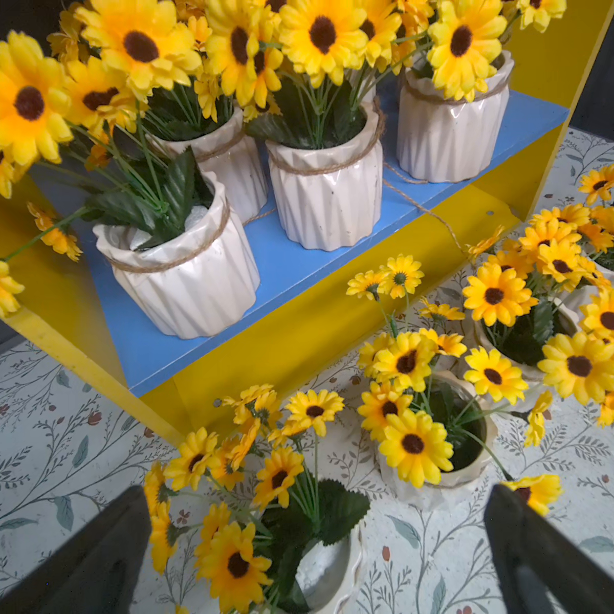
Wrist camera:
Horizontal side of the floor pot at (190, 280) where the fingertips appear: right
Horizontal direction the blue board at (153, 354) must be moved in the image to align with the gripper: right.
